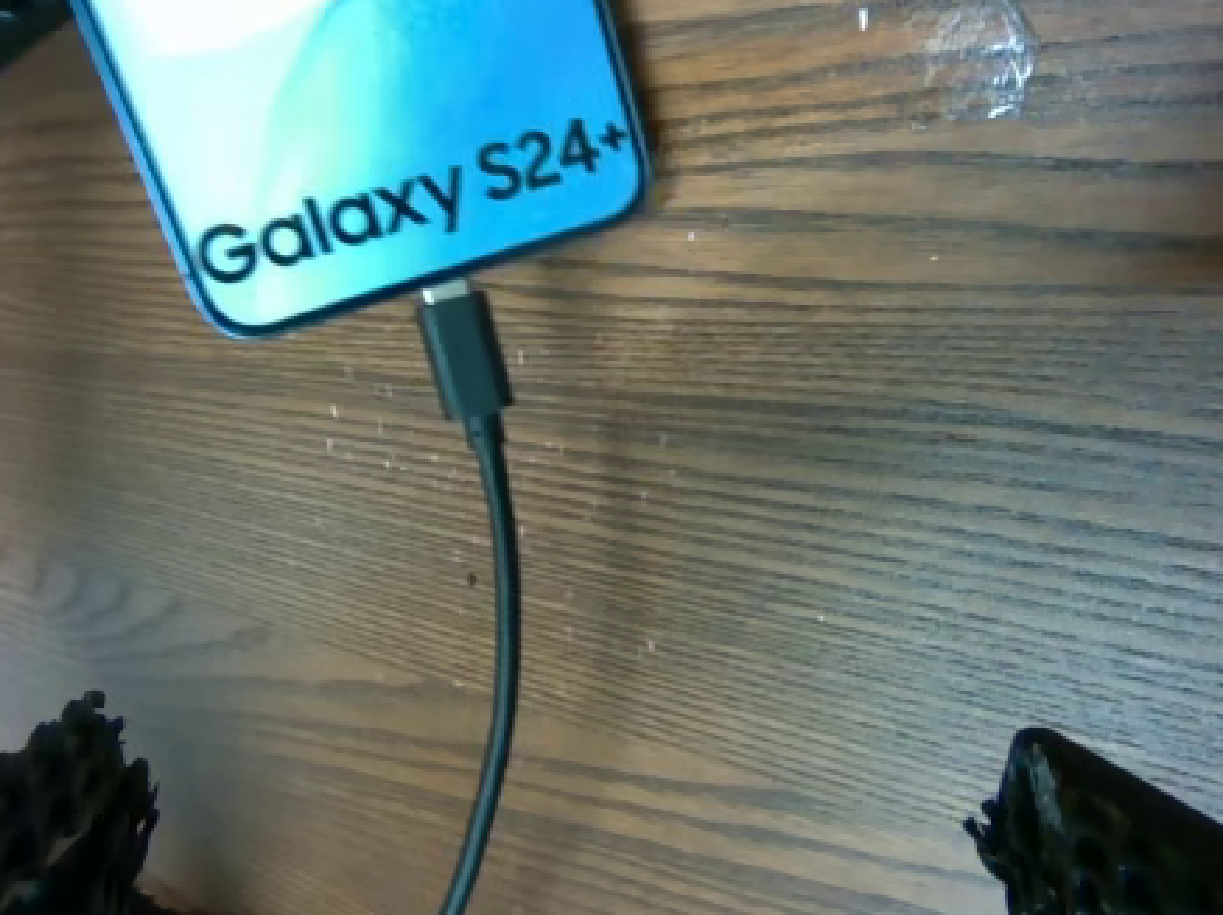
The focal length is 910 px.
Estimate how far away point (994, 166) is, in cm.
13.1
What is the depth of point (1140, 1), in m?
0.115
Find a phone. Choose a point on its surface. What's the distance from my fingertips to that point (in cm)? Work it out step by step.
Where the fingertips would meet: at (582, 774), depth ≈ 9.5 cm
Phone: at (373, 85), depth ≈ 14.0 cm
Forward = object depth - fingertip depth = 14.0 - 9.5 = 4.5 cm
Right of the fingertips ≈ -3.2 cm
Down from the fingertips ≈ -9.0 cm
Total distance = √(forward² + right² + down²) = √(4.5² + (-3.2)² + (-9.0)²) = 10.6 cm
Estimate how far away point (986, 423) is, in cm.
14.5
